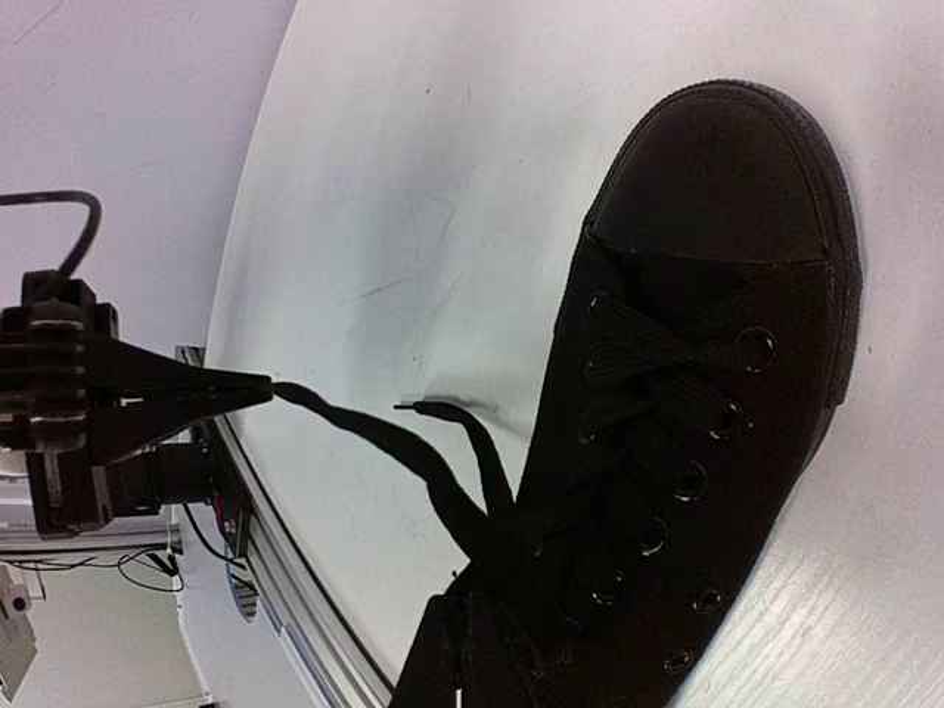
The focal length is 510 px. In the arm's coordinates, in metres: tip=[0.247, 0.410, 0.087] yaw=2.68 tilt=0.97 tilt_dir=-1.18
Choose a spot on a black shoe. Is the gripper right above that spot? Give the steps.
Black shoe: at (696, 382)
Spot straight below the gripper: (573, 570)
Offset right in the image ≈ 0.030 m
Offset up in the image ≈ 0.046 m
Image right, in the arm's axes = (cos(yaw), sin(yaw)) = (cos(2.68), sin(2.68)) = (-0.895, 0.445)
Image up, in the arm's axes = (-sin(yaw), cos(yaw)) = (-0.445, -0.895)
Move = offset right * image right + offset up * image up = 0.030 * (-0.895, 0.445) + 0.046 * (-0.445, -0.895) = (-0.047, -0.028) m
Goal = tip + move = (0.247, 0.410) + (-0.047, -0.028) = (0.200, 0.382) m
Length of the move = sqrt((-0.047)^2 + (-0.028)^2) = 0.055 m
Lined up (within 0.02 m)? 0.055 >= 0.02, so no
